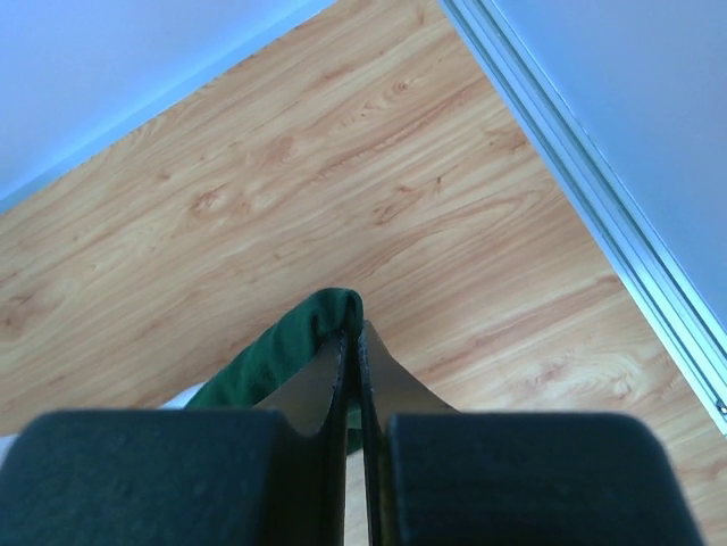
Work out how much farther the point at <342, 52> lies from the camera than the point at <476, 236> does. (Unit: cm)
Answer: Something like 7.4 cm.
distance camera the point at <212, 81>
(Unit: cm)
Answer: About 56.9 cm.
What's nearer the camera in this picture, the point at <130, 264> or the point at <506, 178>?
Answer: Looks like the point at <506, 178>.
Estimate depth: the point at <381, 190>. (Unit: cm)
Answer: 48.9 cm or so.
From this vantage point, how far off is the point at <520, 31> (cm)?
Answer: The camera is 49.9 cm from the point at <520, 31>.
